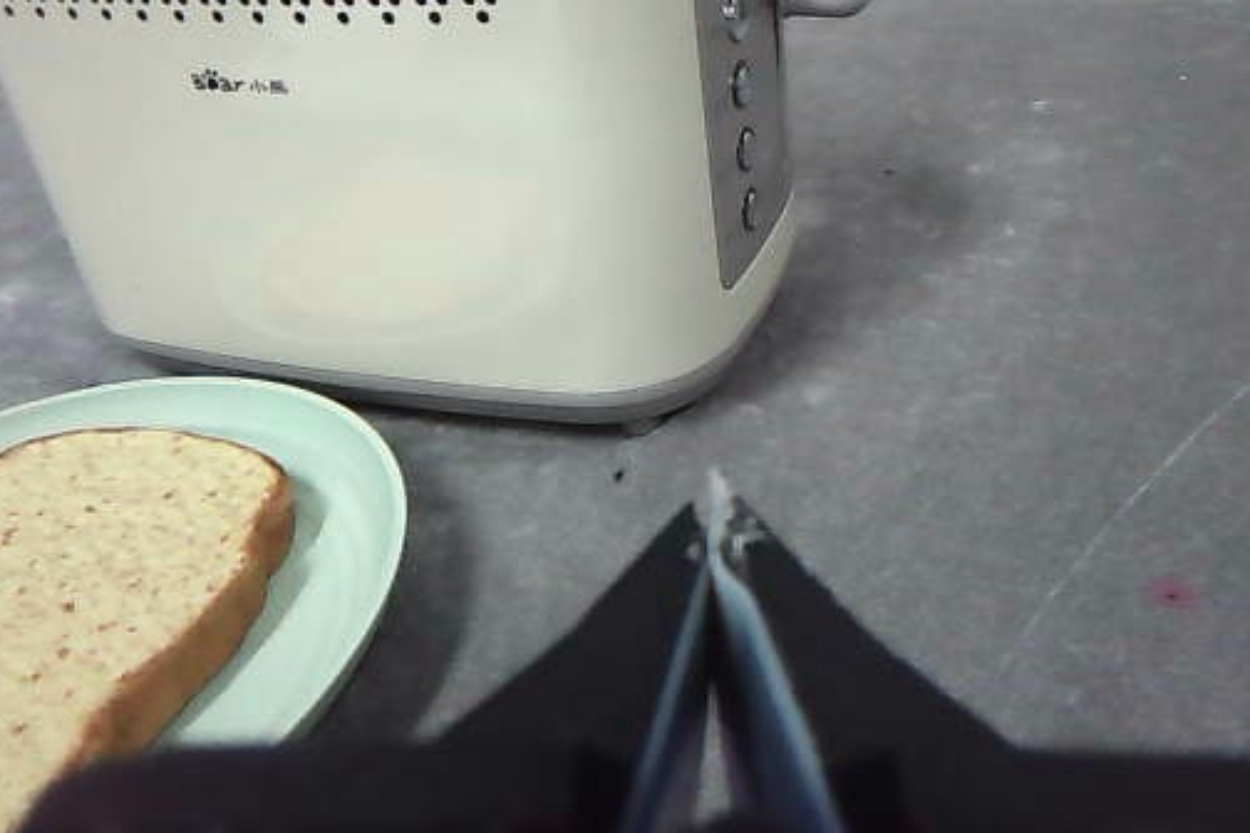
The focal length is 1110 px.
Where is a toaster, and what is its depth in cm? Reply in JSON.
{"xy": [395, 100], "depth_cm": 30.2}
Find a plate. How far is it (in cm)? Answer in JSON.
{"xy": [331, 588], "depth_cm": 30.6}
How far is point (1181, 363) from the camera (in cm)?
36.9
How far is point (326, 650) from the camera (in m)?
0.285
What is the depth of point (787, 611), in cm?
10.1
